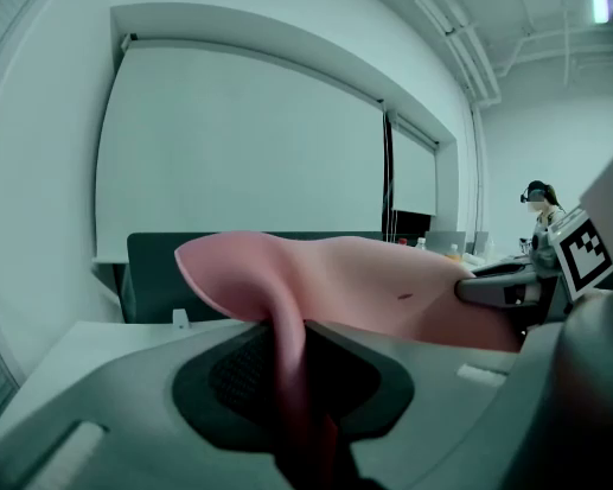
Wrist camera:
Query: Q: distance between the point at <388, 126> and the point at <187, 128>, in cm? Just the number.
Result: 112.8
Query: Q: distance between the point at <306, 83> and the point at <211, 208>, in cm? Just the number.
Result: 65.4
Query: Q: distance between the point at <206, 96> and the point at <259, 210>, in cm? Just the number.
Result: 44.9
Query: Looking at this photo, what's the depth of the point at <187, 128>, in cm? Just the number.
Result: 43.5
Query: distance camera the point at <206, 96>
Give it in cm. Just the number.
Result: 43.5
